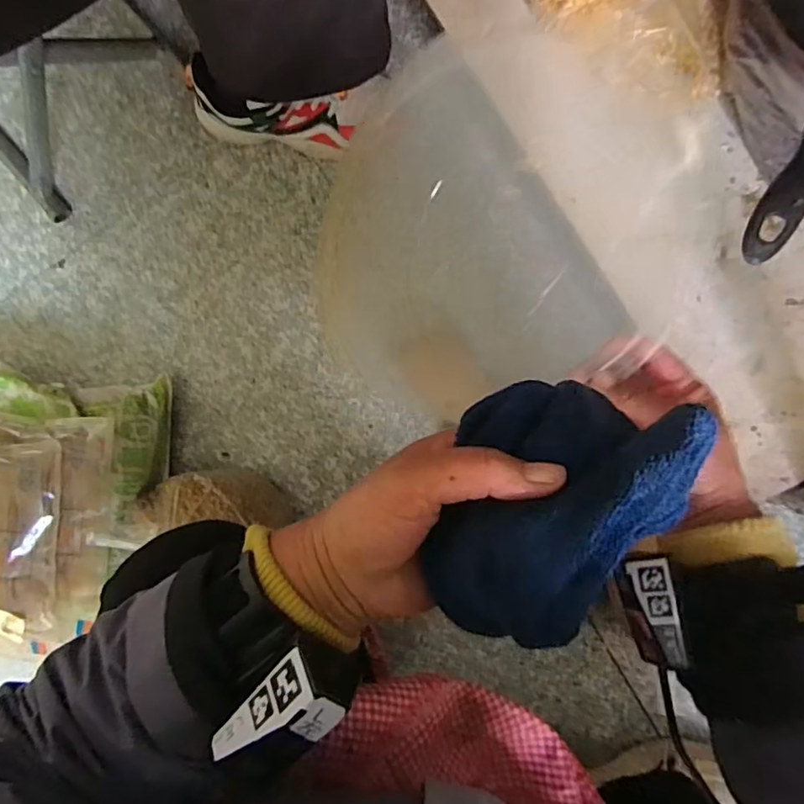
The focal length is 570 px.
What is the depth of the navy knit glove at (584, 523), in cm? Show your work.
Endpoints: (599, 392), (520, 645)
True span ~ 10.6 cm
Apparent span = sqrt((599 - 520)**2 + (645 - 392)**2) = 265 px
Depth = focal length * true span / apparent span = 570 * 10.6 / 265 = 22.8 cm
